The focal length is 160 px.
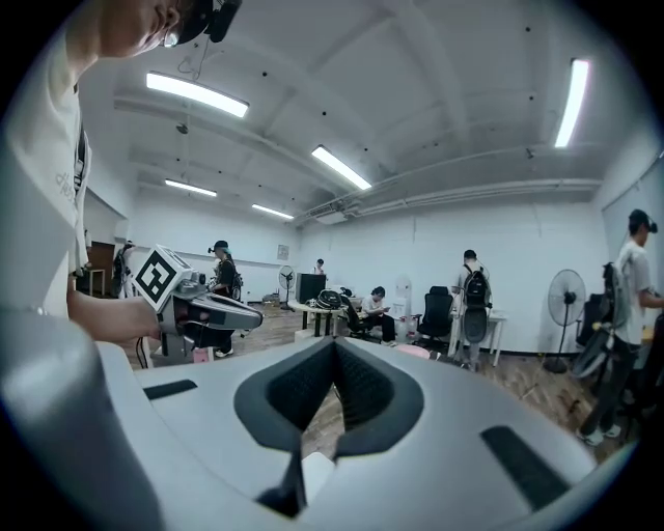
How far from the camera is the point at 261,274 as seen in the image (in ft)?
17.787

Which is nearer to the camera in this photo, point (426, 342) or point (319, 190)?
point (426, 342)

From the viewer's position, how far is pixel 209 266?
416.3 cm

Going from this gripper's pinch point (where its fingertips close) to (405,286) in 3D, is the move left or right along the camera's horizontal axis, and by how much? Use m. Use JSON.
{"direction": "right", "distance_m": 1.419}

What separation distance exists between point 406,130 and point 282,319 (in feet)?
15.897

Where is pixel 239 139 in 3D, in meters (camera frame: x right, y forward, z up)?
(-1.670, 2.092, 2.188)

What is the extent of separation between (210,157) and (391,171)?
4067 mm

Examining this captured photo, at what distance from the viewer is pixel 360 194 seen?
11.449ft

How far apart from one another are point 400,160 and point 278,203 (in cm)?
375.1

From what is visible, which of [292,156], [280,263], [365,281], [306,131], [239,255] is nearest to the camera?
[306,131]

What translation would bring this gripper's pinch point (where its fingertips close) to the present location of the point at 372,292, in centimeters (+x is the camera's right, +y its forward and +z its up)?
(67.2, 251.8, -45.0)

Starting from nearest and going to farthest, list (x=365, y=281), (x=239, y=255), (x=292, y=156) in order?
(x=292, y=156) → (x=365, y=281) → (x=239, y=255)

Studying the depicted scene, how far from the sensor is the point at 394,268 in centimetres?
330.9

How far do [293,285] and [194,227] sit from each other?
147.49 inches

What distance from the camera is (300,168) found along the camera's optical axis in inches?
116.78

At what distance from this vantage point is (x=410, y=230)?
10.416ft

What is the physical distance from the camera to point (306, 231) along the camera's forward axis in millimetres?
6023

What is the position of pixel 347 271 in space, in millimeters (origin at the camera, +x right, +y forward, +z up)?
(351, 4235, -205)

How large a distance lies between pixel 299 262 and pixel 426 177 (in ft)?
16.282

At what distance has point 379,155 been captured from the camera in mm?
2695

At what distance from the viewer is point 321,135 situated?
233.0cm

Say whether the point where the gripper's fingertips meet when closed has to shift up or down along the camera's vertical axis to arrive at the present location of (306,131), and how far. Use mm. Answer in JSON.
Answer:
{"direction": "up", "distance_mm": 2359}

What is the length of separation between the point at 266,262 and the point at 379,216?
13.564 ft

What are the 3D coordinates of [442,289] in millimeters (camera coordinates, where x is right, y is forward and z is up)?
(1952, 2495, -473)

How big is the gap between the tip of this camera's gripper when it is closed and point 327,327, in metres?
2.754

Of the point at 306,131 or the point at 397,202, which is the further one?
the point at 397,202
